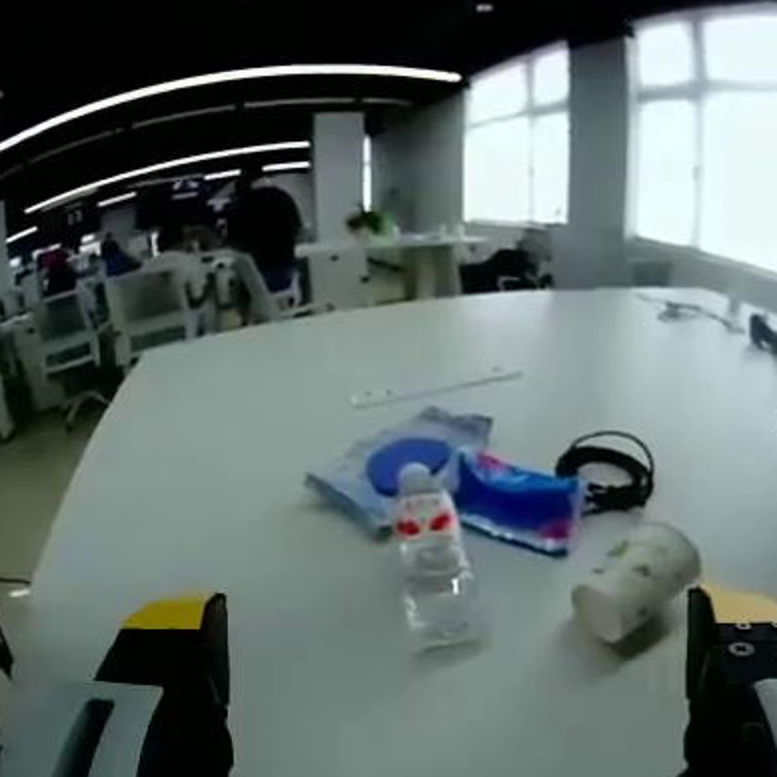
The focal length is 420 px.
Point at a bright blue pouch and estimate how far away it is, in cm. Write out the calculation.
Location: (512, 504)
Opposite edges: (457, 488), (579, 521)
Size in pixels = √((579 − 457)² + (521 − 488)²) = 126 px
True size ≈ 12.1 cm
Distance from the camera = focal length × true size ÷ size in pixels = 420 × 12.1 ÷ 126 = 40.3 cm
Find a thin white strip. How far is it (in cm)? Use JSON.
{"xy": [304, 66], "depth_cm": 278.6}
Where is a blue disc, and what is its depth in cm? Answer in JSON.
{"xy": [432, 454], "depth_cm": 47.7}
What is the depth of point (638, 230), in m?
2.556
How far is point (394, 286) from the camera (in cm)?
478.3
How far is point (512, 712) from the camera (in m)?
0.223
